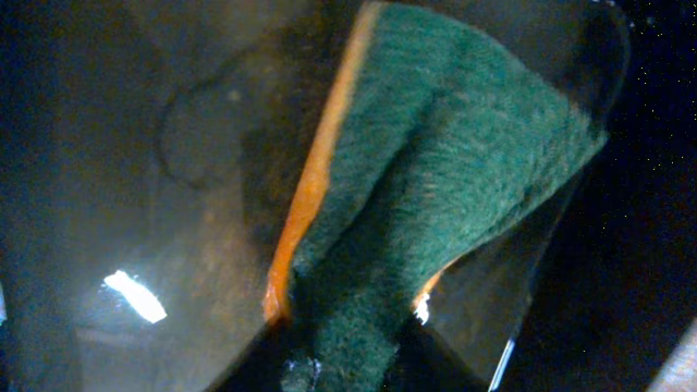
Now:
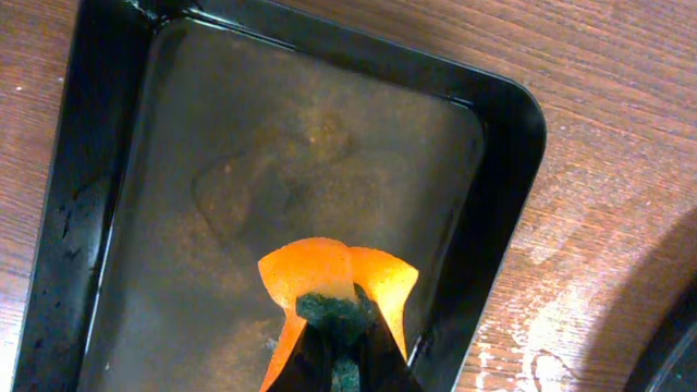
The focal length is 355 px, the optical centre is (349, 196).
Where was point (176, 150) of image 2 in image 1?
[55, 141]
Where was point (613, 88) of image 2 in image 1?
out of view
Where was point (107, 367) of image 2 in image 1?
out of view
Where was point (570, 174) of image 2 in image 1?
out of view
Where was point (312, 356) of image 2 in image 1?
on the gripper
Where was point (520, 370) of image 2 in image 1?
out of view
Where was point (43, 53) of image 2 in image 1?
out of view
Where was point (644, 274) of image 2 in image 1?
out of view
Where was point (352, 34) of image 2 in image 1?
out of view
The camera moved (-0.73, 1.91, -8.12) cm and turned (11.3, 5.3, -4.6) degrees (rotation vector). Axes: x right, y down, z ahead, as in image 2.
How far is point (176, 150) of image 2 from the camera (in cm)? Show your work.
Same point in image 1: (55, 141)
Lens distortion: small
With the camera's turn undone = (55, 141) rotated by (-11.3, -5.3, 4.6) degrees = (4, 183)
Shift in x = 4 − 176 = -172 px
Pixels from centre = 4 − 349 = -345 px
Depth = (focal length × move right − pixels from centre × move ahead) / shift = (355 × (-0.73) − (-345) × (-8.12)) / (-172) = (-259.15 − 2801.4) / (-172) = -3060.55 / (-172) = 17.8 cm
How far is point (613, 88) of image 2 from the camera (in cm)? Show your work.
Same point in image 1: out of view, so can't triangulate
Depth ≈ 18.5 cm
